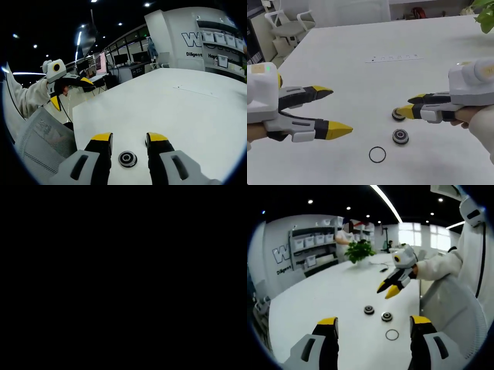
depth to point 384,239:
188.2 inches.
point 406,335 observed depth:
8.3 inches.
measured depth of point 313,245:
60.5 inches.
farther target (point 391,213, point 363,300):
Point 391,213.
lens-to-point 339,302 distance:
15.5 inches.
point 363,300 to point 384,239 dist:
205.2 inches.
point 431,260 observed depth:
10.6 inches.
